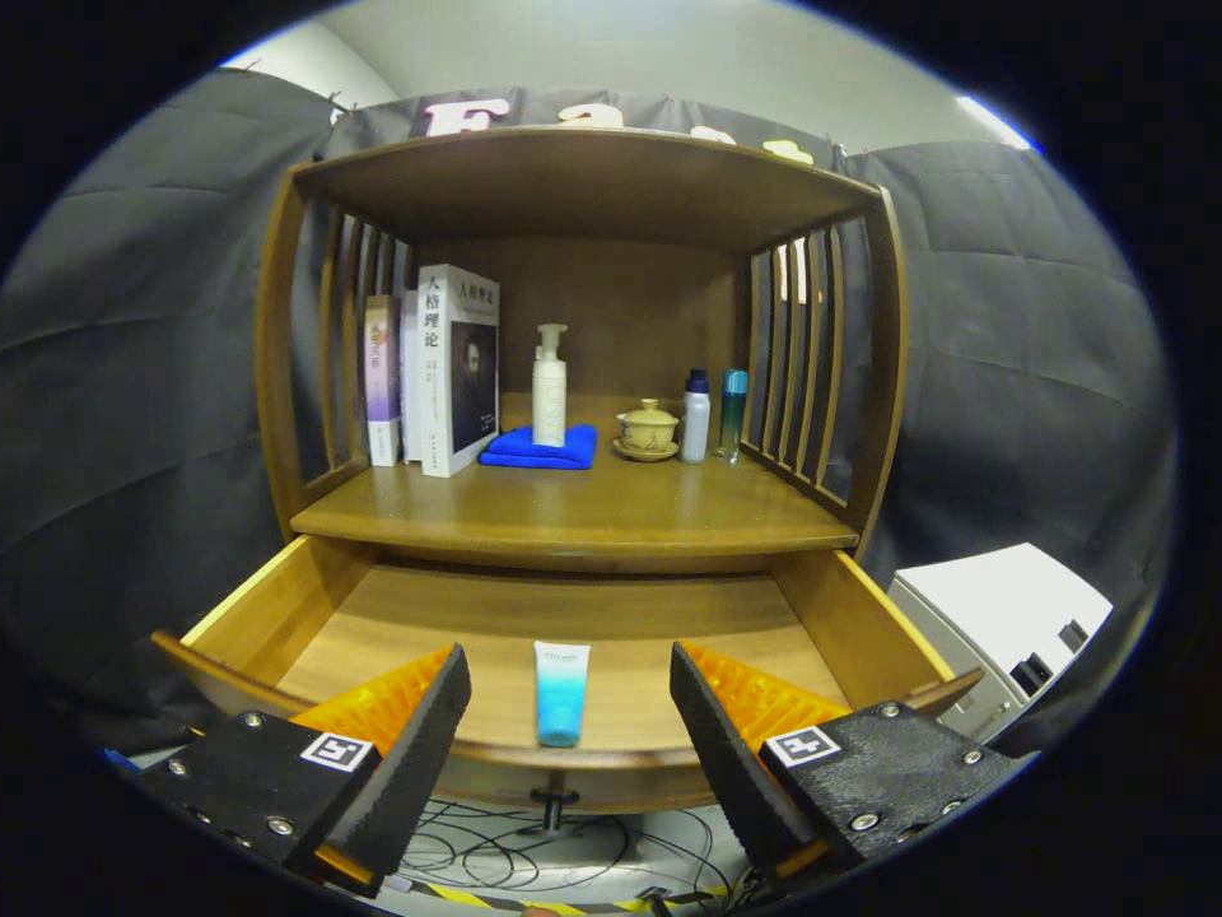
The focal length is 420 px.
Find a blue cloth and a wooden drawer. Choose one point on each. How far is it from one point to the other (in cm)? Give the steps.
Blue cloth: pixel (509, 450), depth ≈ 49.9 cm
Wooden drawer: pixel (340, 609), depth ≈ 35.7 cm
Gap in the image plane ≈ 24.8 cm
Depth gap = 49.9 - 35.7 = 14.2 cm
Distance = sqrt(gap in the image plane^2 + depth gap^2) = sqrt(24.8^2 + 14.2^2) = 28.6 cm
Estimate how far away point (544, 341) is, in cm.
50.5
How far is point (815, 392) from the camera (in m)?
0.41
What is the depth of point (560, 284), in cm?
56.1
